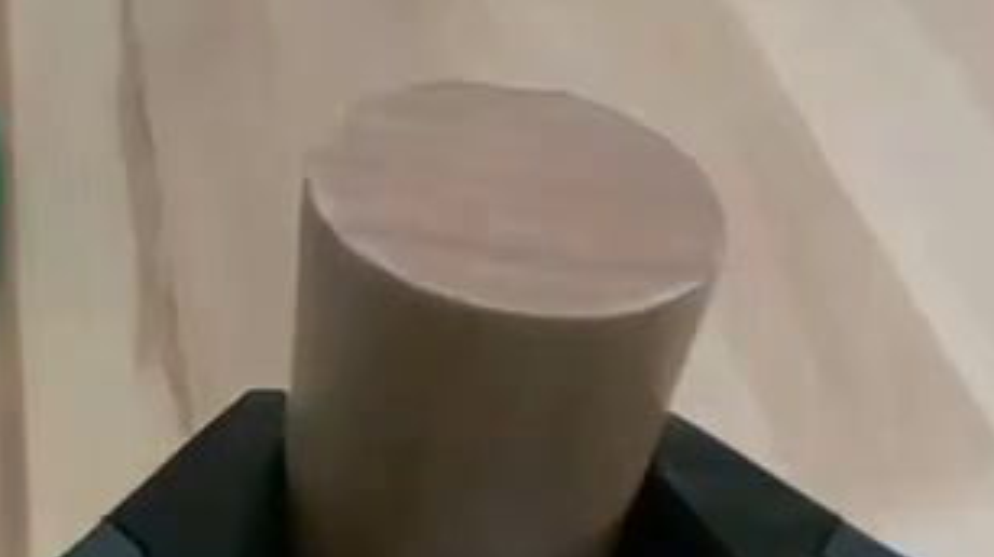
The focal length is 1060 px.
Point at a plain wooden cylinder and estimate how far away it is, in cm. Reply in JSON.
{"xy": [480, 422], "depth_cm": 7.1}
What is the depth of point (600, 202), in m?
0.075
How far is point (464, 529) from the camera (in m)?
0.077
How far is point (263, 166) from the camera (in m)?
0.331
